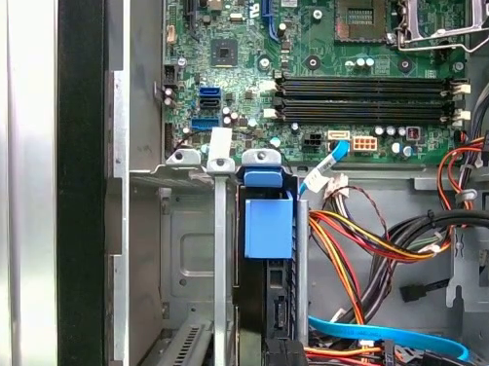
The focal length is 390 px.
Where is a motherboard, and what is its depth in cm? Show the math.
Location: (284, 56)
Endpoints: (165, 66), (465, 66)
Span in the image = 465 − 165 = 300 px
Physical span ≈ 24.5 cm
Depth = focal length × physical span / span in the image = 390 × 24.5 / 300 = 31.9 cm
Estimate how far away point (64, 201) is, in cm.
15.5
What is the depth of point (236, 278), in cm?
17.7
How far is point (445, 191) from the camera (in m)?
0.314
